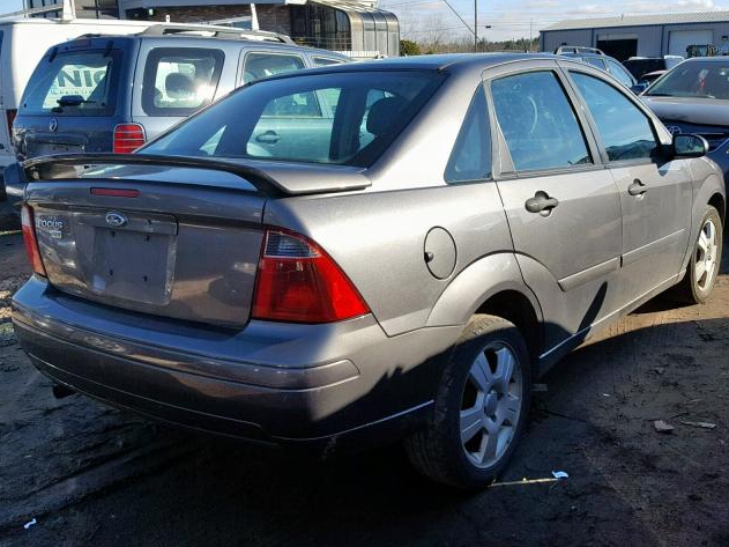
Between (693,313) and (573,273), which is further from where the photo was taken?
(693,313)

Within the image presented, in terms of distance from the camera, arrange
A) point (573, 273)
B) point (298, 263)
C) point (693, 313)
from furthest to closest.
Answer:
1. point (693, 313)
2. point (573, 273)
3. point (298, 263)

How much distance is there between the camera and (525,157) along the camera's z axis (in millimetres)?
3433

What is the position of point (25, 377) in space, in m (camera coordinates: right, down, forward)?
(-1.91, 0.59, 4.37)

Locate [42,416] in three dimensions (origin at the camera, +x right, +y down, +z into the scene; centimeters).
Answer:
(-161, 72, 388)

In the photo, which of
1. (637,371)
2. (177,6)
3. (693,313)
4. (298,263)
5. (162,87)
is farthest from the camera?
(177,6)

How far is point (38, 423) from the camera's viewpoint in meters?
3.81

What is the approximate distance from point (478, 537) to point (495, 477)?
0.37m

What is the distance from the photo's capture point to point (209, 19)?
88.5 ft

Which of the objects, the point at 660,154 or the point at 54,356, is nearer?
the point at 54,356

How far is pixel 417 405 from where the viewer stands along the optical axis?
2739 mm

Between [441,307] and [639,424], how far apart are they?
4.92ft

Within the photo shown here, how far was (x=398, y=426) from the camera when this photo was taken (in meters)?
2.70

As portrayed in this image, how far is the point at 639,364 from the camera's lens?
4.41m

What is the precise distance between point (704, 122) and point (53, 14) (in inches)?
630

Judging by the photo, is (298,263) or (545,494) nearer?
(298,263)

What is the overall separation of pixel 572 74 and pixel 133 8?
2471cm

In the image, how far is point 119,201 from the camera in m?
2.73

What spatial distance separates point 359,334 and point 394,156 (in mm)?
727

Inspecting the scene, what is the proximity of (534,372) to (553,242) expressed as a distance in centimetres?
59

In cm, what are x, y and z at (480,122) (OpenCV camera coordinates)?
(48, -63, 322)

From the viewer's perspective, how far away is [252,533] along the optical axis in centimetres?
291

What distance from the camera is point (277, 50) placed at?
7553mm
